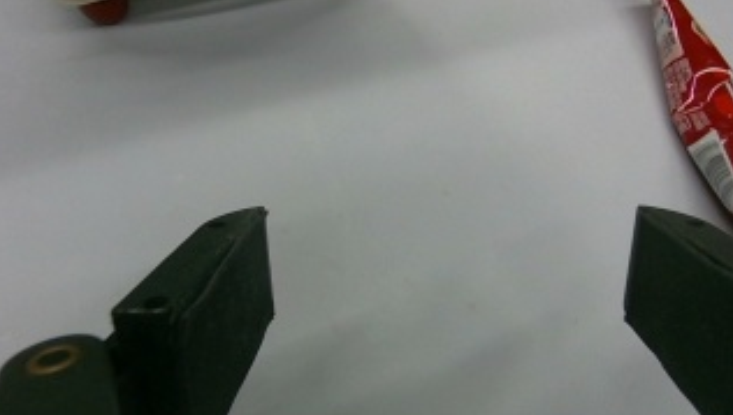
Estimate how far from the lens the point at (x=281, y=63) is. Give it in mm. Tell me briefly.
The camera sees the point at (x=281, y=63) at a depth of 186mm.
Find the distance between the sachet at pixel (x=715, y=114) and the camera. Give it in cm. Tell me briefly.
The sachet at pixel (x=715, y=114) is at a depth of 16.2cm.
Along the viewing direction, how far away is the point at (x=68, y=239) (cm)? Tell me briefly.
The point at (x=68, y=239) has a depth from the camera of 13.7cm.
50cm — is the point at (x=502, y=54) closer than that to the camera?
Yes.
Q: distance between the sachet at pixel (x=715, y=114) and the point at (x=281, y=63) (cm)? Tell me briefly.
Going straight from the sachet at pixel (x=715, y=114) to the point at (x=281, y=63) covers 15.4cm.
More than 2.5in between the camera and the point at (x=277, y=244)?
Yes.
